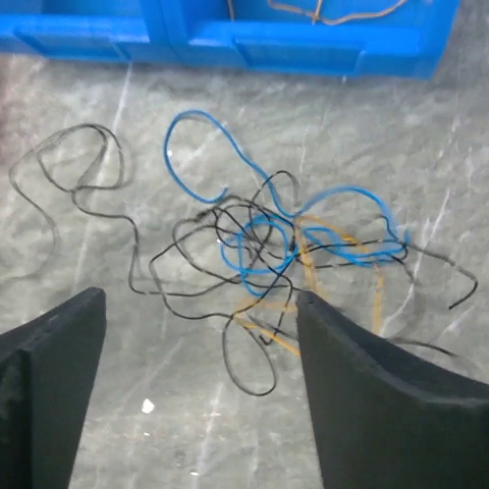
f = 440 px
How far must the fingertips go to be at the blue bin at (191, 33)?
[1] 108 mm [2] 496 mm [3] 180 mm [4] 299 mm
3
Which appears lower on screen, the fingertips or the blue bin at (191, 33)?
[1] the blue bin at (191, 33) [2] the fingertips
2
